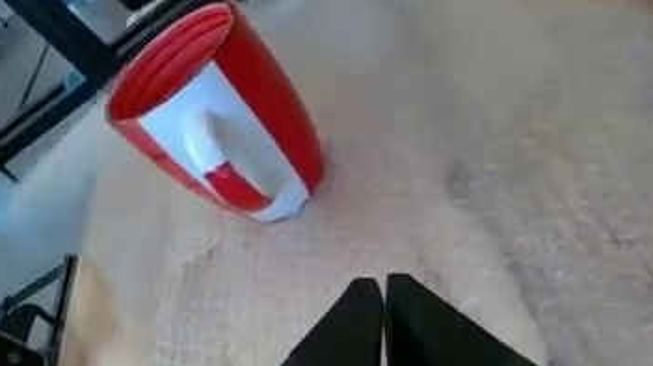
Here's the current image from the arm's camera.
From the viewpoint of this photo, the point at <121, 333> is 0.371 meters away.
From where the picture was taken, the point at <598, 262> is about 0.221 meters away.
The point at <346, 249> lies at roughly 0.306 meters from the camera.
